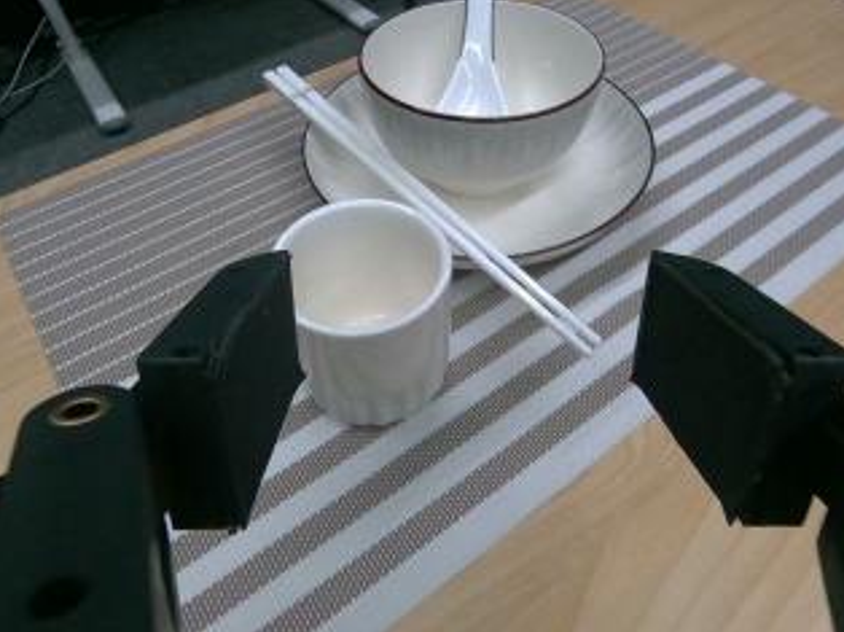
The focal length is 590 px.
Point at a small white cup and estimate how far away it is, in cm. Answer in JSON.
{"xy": [366, 307], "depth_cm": 26.3}
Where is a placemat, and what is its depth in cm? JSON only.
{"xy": [106, 221], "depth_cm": 31.7}
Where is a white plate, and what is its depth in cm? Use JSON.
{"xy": [589, 165], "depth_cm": 31.9}
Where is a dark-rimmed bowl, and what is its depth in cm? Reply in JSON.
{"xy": [477, 149], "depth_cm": 25.1}
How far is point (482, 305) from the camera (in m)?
0.277
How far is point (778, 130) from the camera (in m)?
0.354
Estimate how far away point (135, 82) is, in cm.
159.6
